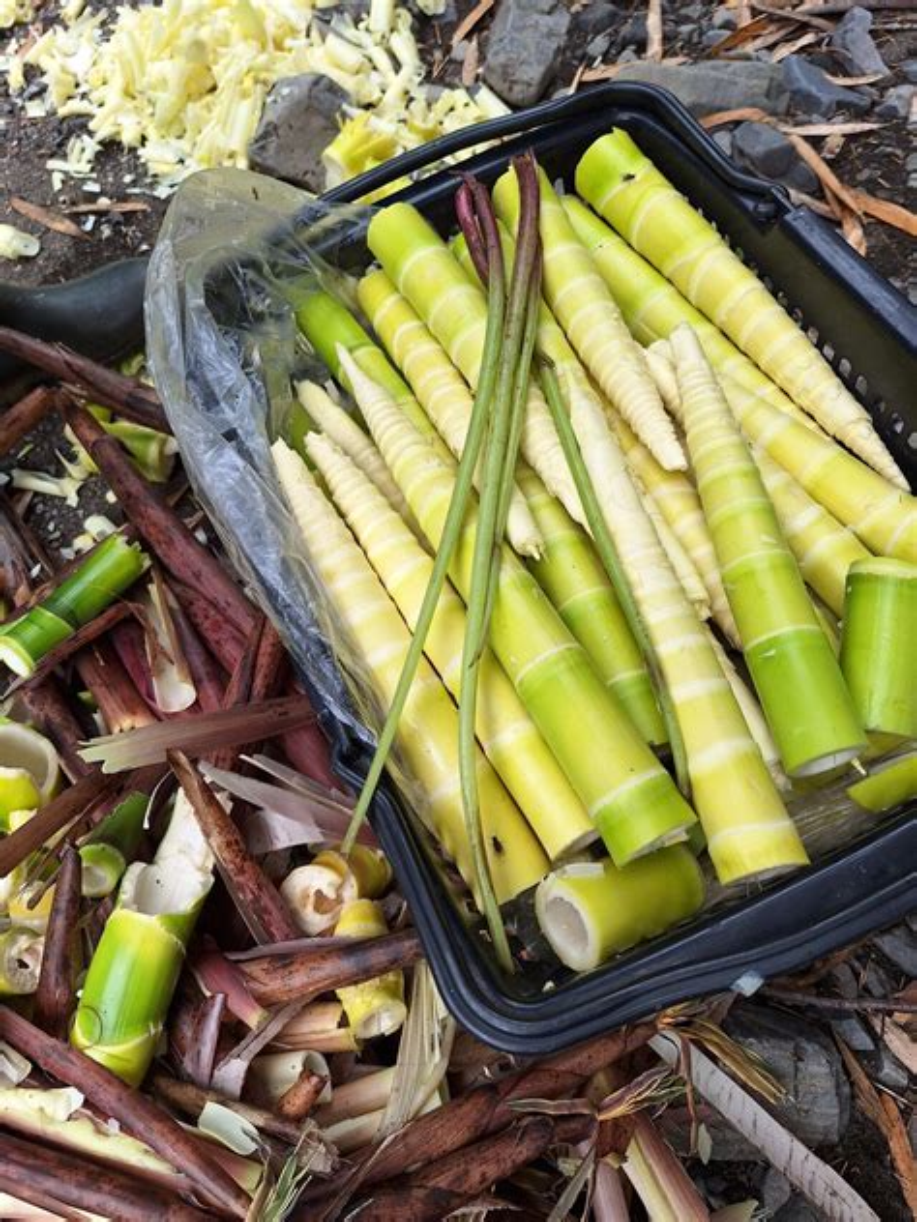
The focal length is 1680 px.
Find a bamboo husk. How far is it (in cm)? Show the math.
Pixel: (235, 859)
Opposite edges: (173, 751), (281, 940)
Span in the image = √((281 - 173)² + (940 - 751)²) = 218 px
True span ≈ 11.2 cm
Distance = focal length · true span / span in the image = 1680 · 11.2 / 218 = 86.3 cm
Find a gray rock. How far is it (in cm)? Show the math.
Pixel: (716, 84)
Opposite edges: (618, 74), (786, 91)
Span in the image = √((786 - 618)² + (91 - 74)²) = 169 px
True span ≈ 12.5 cm
Distance = focal length · true span / span in the image = 1680 · 12.5 / 169 = 124.3 cm
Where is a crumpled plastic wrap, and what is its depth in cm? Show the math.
Pixel: (250, 391)
Opposite edges: (215, 171), (401, 780)
Span in the image = √((401 - 215)² + (780 - 171)²) = 637 px
True span ≈ 36.0 cm
Distance = focal length · true span / span in the image = 1680 · 36.0 / 637 = 94.9 cm
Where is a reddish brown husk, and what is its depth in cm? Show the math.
Pixel: (159, 523)
Opposite edges: (66, 408), (248, 631)
Span in the image = √((248 - 66)² + (631 - 408)²) = 288 px
True span ≈ 16.9 cm
Distance = focal length · true span / span in the image = 1680 · 16.9 / 288 = 98.6 cm
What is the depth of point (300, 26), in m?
1.35
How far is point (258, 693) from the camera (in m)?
0.93
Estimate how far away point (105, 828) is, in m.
0.88
